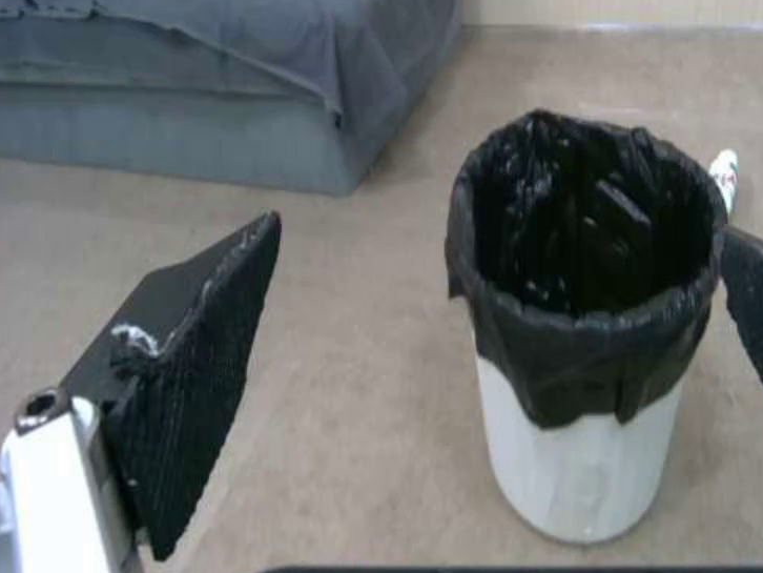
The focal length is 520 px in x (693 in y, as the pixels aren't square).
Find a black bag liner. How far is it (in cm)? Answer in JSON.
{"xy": [584, 229], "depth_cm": 58.9}
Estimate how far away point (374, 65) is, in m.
0.911
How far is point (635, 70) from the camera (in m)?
1.267
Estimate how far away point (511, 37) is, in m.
1.501
